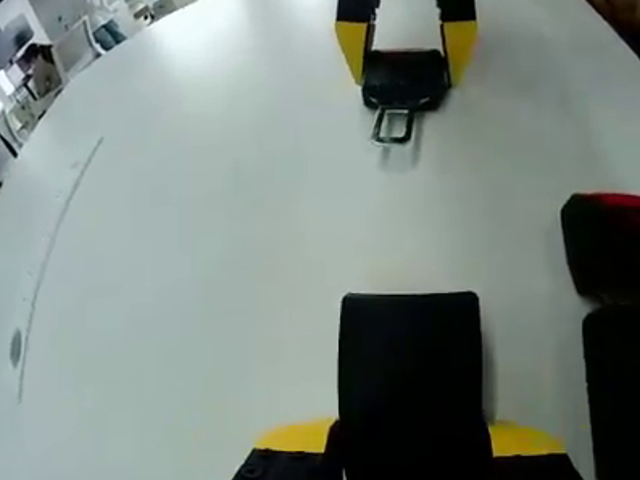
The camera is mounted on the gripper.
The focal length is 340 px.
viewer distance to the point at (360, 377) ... 10 cm
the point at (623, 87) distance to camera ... 16 cm
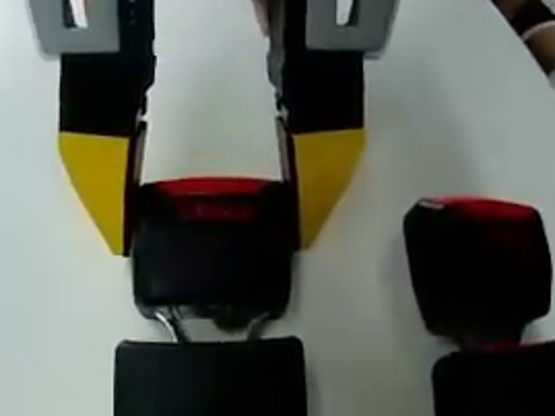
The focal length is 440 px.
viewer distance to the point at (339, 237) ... 16 cm
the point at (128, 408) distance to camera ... 9 cm
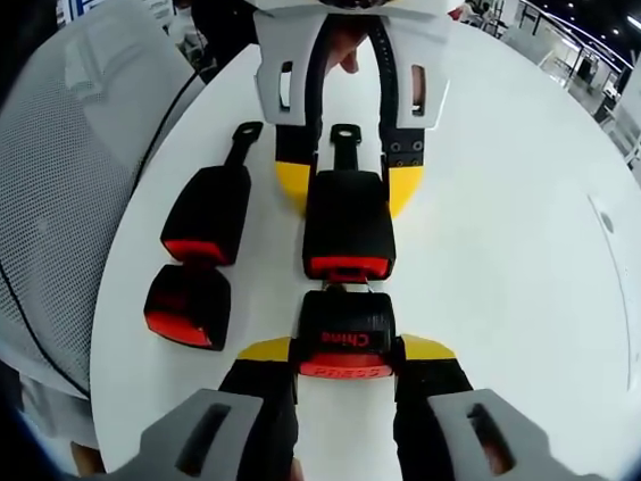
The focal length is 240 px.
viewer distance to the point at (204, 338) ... 11 cm
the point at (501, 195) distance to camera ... 18 cm
